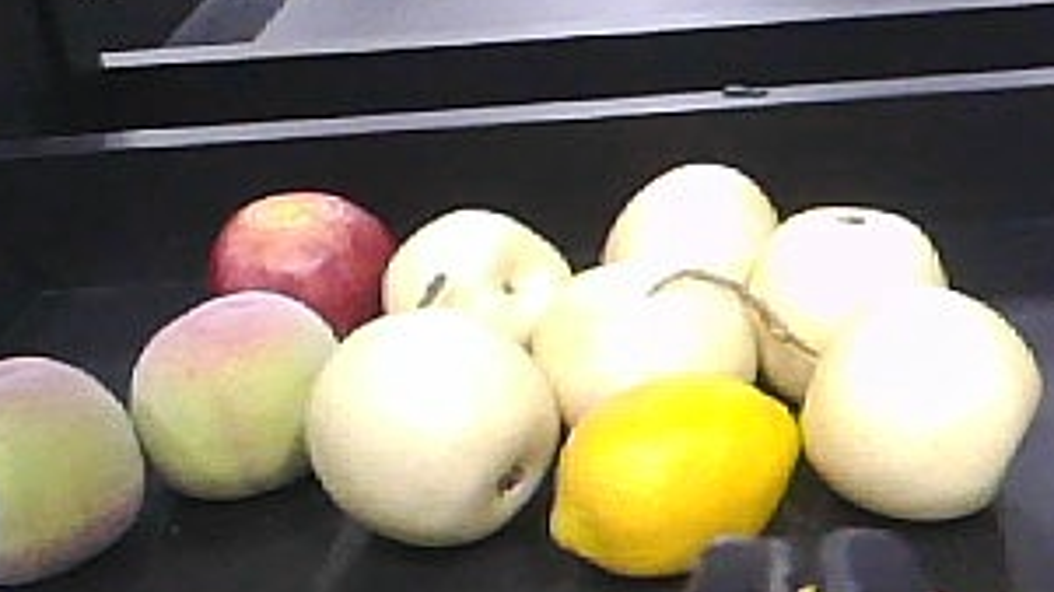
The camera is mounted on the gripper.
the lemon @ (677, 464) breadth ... 7.9 centimeters.
